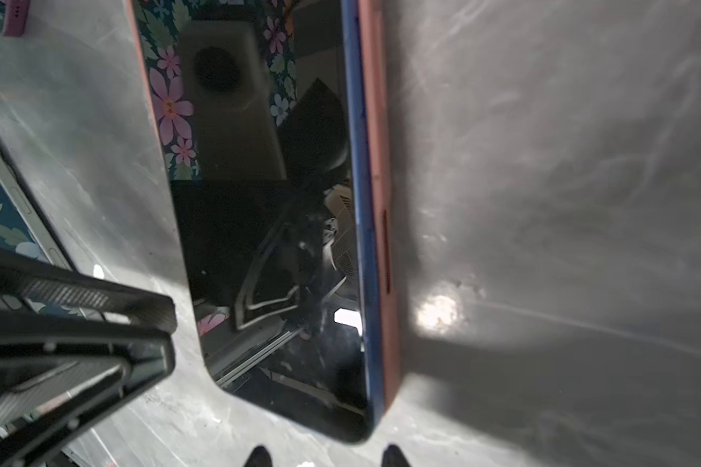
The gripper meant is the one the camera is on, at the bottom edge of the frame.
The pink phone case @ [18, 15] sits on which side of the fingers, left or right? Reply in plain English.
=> Relative to my fingers, the pink phone case @ [18, 15] is on my left.
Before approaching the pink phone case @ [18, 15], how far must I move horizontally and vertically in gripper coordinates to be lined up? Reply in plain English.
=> The in-plane displacement from the gripper axis to the pink phone case @ [18, 15] amounts to 13.3 cm left and 10.6 cm up.
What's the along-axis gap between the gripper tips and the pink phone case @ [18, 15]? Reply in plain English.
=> The approach depth from the fingertips to the pink phone case @ [18, 15] is about 13.0 cm.
